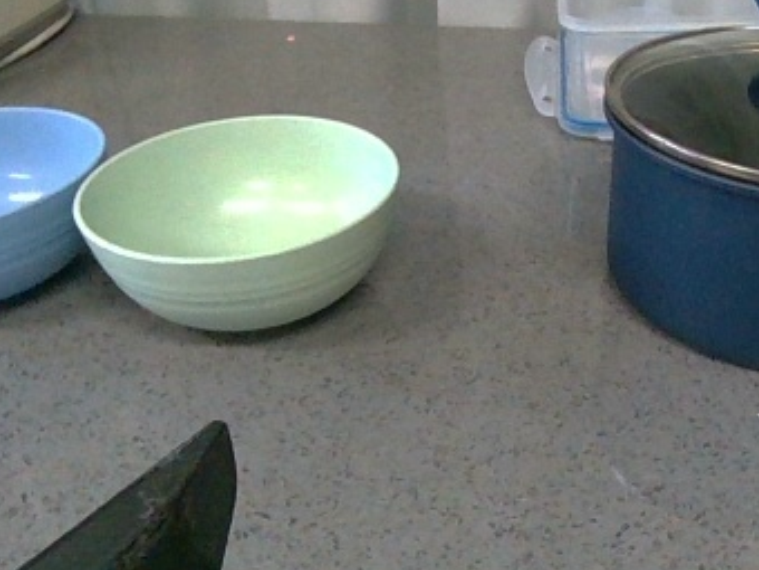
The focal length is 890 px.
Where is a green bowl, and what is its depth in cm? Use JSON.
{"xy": [237, 224], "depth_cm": 43.0}
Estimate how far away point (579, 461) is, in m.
0.313
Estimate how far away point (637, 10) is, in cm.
72.4
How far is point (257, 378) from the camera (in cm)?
35.3
